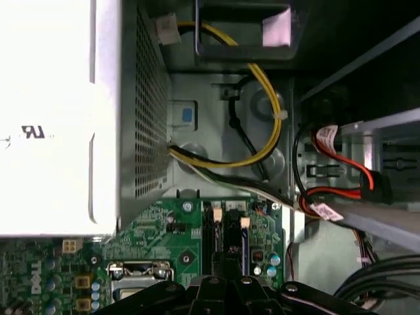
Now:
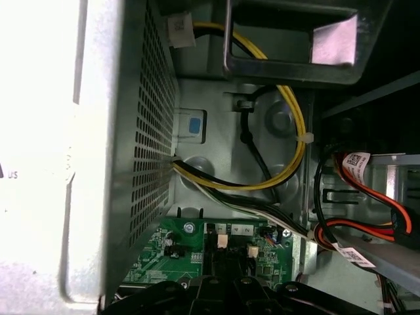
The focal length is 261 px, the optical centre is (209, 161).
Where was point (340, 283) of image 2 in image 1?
[328, 250]
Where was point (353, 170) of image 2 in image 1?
[325, 142]
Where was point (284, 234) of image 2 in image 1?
[273, 207]
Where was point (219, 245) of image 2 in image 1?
[215, 219]
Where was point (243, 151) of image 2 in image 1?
[232, 136]
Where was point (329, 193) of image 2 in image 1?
[312, 169]
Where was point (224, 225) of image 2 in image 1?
[219, 202]
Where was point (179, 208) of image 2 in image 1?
[178, 190]
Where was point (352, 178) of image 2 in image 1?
[325, 148]
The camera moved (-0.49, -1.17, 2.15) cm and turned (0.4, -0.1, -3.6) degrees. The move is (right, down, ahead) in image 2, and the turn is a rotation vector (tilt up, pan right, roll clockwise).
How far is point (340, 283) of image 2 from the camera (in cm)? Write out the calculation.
Same point in image 1: (328, 250)
Lens distortion: small
Corrected for the turn = (328, 250) rotated by (-0.4, 0.1, 3.6) degrees = (323, 259)
Parallax in y = 259 − 283 = -24 px
Pixels from centre = 259 − 161 = 98 px
Depth = (focal length × move down − pixels from centre × move ahead) ÷ parallax = (261 × (-1.17) − 98 × 2.15) ÷ (-24) = (-305.37 − 210.7) ÷ (-24) = -516.07 ÷ (-24) = 21.5 cm
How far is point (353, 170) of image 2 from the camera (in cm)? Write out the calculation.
Same point in image 1: (325, 142)
Lens distortion: small
Corrected for the turn = (325, 142) rotated by (-0.4, 0.1, 3.6) degrees = (326, 151)
Parallax in x = 326 − 353 = -27 px
Pixels from centre = 326 − 209 = 117 px
Depth = (focal length × move right − pixels from centre × move ahead) ÷ parallax = (261 × (-0.49) − 117 × 2.15) ÷ (-27) = (-127.89 − 251.55) ÷ (-27) = -379.44 ÷ (-27) = 14.1 cm
